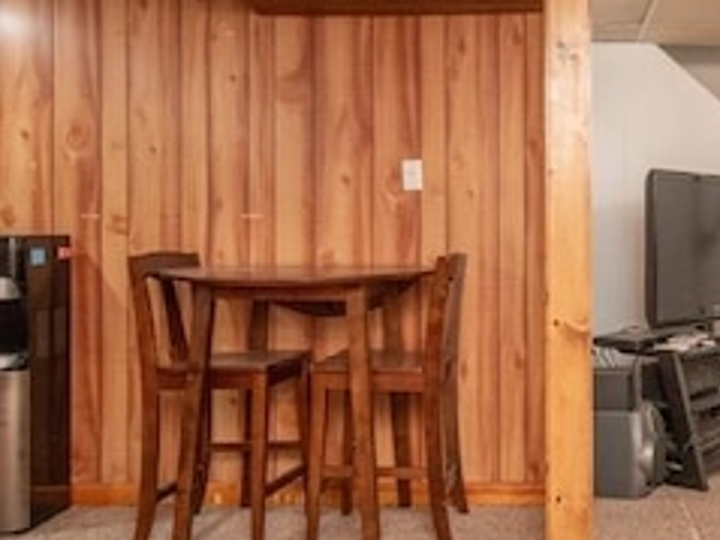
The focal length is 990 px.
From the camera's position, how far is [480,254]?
153 inches

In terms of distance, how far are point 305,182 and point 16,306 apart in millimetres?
1066

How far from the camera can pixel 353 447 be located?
3.29 metres

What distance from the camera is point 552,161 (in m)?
2.84

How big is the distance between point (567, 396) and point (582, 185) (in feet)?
2.05

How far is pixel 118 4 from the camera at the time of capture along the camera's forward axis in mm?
4103

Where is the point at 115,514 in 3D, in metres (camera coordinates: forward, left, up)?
(4.01, 0.85, -0.89)

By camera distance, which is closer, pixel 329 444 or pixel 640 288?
pixel 329 444

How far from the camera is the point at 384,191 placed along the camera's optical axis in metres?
3.93

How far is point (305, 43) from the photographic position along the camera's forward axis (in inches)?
157

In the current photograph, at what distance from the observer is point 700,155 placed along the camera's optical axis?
518 centimetres

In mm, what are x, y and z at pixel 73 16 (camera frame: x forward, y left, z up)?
(4136, 1065, 990)

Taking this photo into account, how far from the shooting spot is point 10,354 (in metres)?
3.78

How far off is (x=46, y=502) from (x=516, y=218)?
197cm

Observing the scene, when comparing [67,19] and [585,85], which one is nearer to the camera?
[585,85]

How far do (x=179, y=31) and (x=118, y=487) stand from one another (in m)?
1.76

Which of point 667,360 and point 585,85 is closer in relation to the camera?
point 585,85

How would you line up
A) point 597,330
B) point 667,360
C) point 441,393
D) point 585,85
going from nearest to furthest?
point 585,85, point 441,393, point 667,360, point 597,330

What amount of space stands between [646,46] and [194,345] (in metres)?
3.20

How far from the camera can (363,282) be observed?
3159 mm

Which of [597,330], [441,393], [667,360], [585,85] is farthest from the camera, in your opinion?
[597,330]

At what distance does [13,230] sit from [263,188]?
97 cm

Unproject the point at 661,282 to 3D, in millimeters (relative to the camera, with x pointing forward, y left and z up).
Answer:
(4192, -1317, -58)
